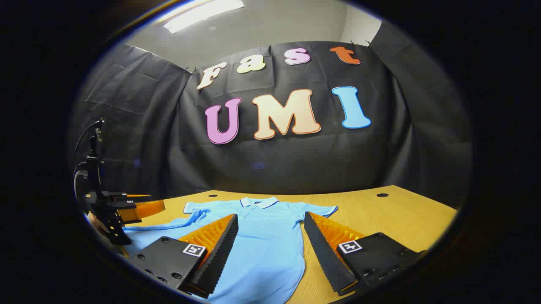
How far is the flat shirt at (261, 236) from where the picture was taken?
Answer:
It's 0.295 meters away.
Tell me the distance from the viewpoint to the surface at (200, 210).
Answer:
Maybe 0.407 meters.
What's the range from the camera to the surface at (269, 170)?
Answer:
That's 0.755 meters.
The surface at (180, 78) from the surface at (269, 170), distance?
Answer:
About 1.214 meters apart.
